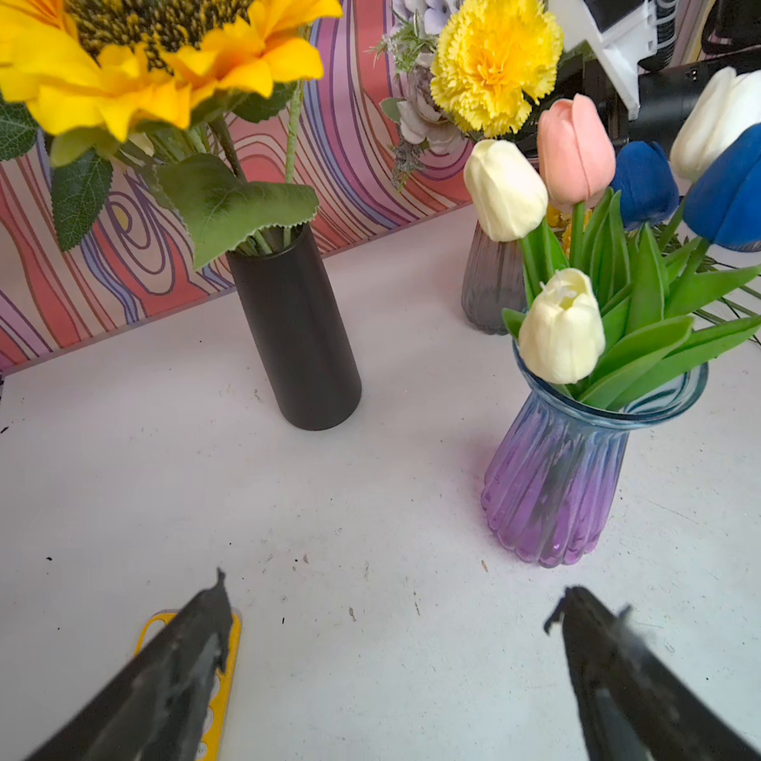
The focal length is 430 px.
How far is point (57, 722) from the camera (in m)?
0.34
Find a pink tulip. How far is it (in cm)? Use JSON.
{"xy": [574, 144], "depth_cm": 19.7}
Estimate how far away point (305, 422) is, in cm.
46.4
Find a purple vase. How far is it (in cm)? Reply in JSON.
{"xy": [553, 471], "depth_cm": 28.5}
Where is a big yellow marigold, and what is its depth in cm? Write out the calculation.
Location: (503, 40)
Opposite edges: (438, 50), (554, 78)
Size in the image = √((554 − 438)² + (78 − 50)²) = 119 px
Real size ≈ 6.1 cm
Depth = focal length × real size ÷ size in the image = 430 × 6.1 ÷ 119 = 22.0 cm
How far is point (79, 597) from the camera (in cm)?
39.1
